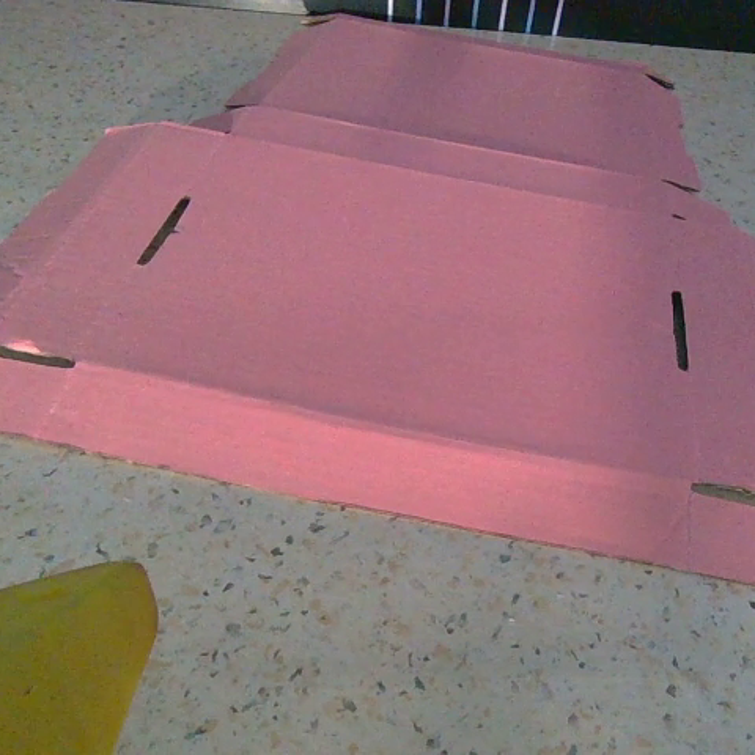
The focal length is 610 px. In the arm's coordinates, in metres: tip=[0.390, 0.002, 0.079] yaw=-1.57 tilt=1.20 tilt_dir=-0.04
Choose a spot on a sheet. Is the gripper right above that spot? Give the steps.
Sheet: pixel (416, 315)
Where the gripper would land: (420, 712)
Error right in the image: about -0.008 m
Error up in the image: about 0.131 m
Image right, in the arm's axes = (cos(yaw), sin(yaw)) = (cos(-1.57), sin(-1.57)) = (0.001, -1.000)
Image up, in the arm's axes = (-sin(yaw), cos(yaw)) = (1.000, 0.001)
Move = error right * image right + error up * image up = -0.008 * (0.001, -1.000) + 0.131 * (1.000, 0.001) = (0.131, 0.008) m
Goal = tip + move = (0.390, 0.002) + (0.131, 0.008) = (0.521, 0.010) m
Distance to move = sqrt(0.131^2 + 0.008^2) = 0.131 m
Lined up (within 0.02 m)? 0.131 >= 0.02, so no
